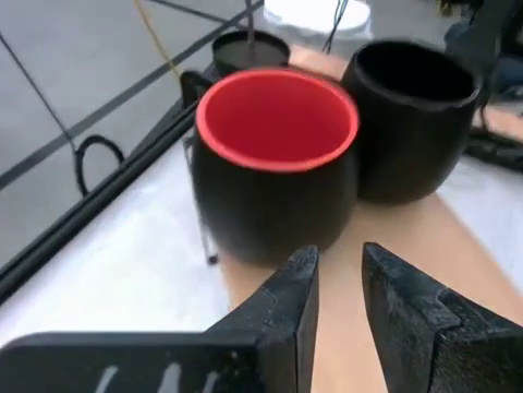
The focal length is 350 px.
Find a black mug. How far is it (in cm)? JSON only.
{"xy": [409, 115], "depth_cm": 21.4}
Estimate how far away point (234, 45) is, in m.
0.558
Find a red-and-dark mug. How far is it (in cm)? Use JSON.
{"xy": [272, 164], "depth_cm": 16.6}
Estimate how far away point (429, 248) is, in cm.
27.4
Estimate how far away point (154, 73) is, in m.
2.264
